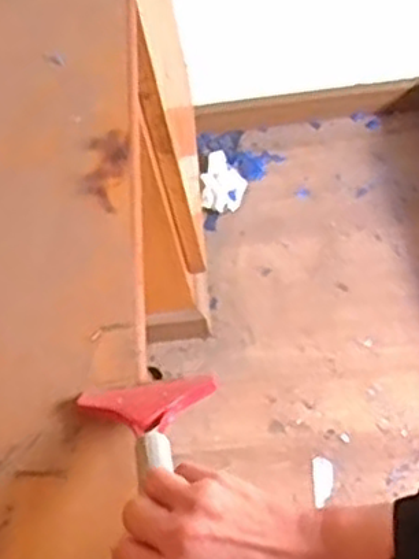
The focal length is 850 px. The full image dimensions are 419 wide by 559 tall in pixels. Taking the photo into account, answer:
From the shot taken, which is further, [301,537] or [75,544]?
[75,544]

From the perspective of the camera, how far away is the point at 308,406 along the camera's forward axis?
1.379 metres

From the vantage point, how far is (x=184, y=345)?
147.4 centimetres

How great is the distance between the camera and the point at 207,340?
1.478 m

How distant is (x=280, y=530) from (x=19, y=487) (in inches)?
9.12

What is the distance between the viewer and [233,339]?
1472mm

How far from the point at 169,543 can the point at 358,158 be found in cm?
128.6

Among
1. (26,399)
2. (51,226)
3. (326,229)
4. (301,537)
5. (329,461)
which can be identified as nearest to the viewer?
(301,537)

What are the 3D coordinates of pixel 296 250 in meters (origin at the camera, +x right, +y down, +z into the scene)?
(0.157, -0.054, 1.540)

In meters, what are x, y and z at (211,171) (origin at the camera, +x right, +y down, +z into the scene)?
(0.004, -0.206, 1.627)

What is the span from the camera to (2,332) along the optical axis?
2.164ft

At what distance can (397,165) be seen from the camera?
1.616 meters

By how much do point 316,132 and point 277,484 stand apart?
0.707 metres

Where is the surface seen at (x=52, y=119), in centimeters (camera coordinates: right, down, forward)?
(-14.2, -14.5, 76.8)

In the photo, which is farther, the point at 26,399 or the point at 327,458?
the point at 327,458

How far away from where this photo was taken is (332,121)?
1.681 m

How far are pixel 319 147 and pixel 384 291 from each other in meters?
0.340

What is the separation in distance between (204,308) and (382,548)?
1.075 metres

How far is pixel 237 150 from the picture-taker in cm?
166.7

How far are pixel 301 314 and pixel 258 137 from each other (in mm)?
404

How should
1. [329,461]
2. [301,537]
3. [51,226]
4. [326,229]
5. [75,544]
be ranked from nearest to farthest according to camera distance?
[301,537], [75,544], [51,226], [329,461], [326,229]

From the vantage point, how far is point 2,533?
57.9 centimetres

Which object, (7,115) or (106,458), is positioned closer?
(106,458)
